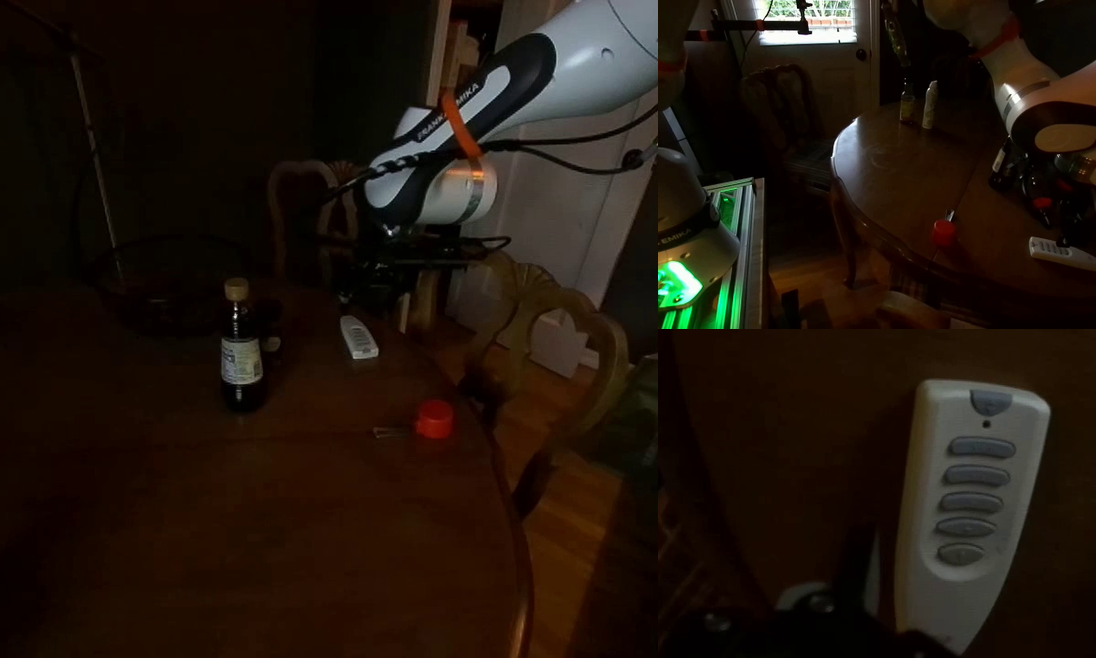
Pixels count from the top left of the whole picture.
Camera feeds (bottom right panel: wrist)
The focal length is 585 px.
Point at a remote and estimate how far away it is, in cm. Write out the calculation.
Pixel: (976, 509)
Opposite edges: (902, 505), (1022, 527)
Size in pixels = √((1022 - 902)² + (527 - 505)²) = 122 px
Real size ≈ 4.9 cm
Depth = focal length × real size / size in pixels = 585 × 4.9 / 122 = 23.5 cm
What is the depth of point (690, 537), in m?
0.238
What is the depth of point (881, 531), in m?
0.251
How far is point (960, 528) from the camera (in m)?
0.229
